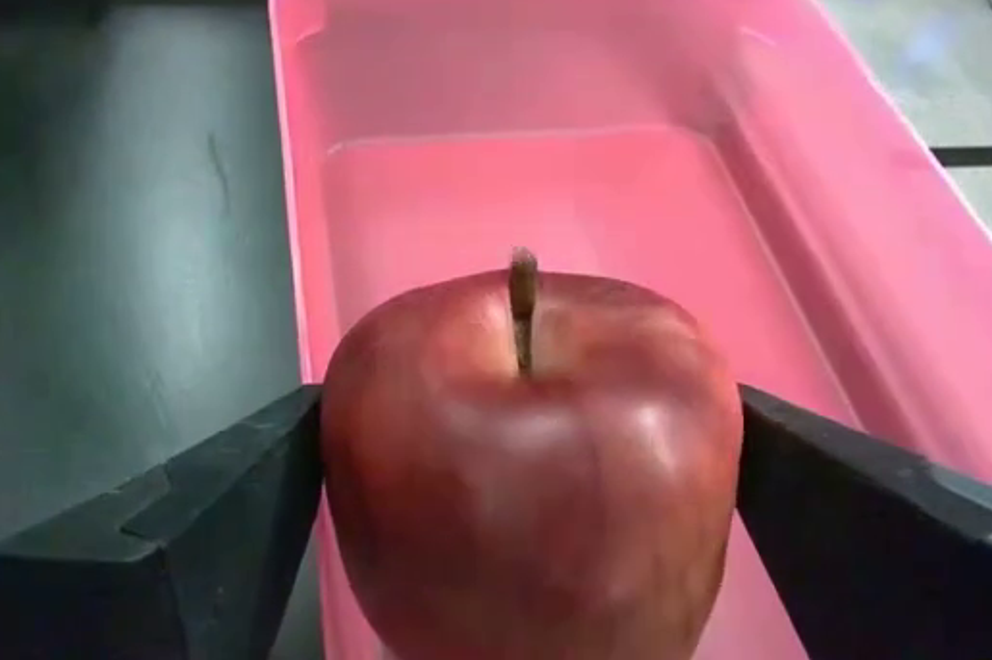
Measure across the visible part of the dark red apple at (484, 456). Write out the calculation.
Real span ~ 5.7 cm
Edge pixels: (324, 456), (736, 456)
Span in pixels = 736 - 324 = 412 px
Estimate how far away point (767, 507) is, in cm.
9.2
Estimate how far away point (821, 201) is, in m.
0.22
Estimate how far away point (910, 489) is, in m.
0.07
